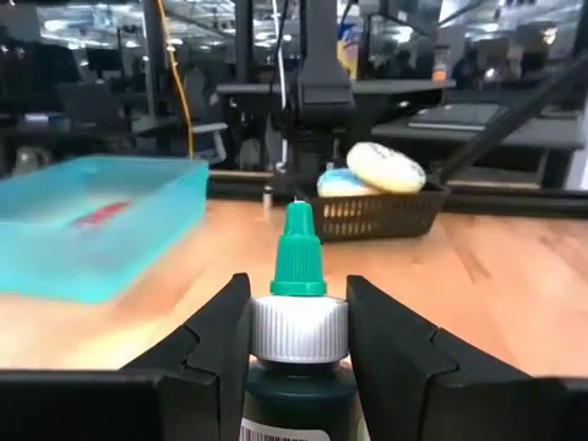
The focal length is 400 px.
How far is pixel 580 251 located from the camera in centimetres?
42.1

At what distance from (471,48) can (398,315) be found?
10.675 feet

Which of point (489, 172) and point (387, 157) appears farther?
point (489, 172)

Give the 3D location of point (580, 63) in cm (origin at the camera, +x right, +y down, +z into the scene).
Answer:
(30.8, -17.1, 45.7)

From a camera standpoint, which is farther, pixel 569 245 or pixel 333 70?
pixel 333 70

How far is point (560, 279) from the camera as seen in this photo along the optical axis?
36.2 cm

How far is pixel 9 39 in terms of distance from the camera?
317.8 centimetres

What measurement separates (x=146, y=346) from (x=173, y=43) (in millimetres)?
3108

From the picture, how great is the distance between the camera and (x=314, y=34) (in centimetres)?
49.1

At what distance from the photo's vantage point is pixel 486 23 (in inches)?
110.46

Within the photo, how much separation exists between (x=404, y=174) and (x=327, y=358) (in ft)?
1.122

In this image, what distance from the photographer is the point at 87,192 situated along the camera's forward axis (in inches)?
20.49

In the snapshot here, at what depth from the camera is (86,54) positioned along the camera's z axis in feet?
10.652

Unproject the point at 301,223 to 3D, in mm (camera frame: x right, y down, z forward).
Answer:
(2, 1, 105)

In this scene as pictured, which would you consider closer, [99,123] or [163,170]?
[163,170]

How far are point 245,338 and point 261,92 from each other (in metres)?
0.913

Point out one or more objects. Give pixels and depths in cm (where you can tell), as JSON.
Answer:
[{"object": "green-capped bottle", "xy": [294, 331], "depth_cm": 9.0}, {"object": "teal bin", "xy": [64, 221]}]

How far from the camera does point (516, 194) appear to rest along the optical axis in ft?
1.815
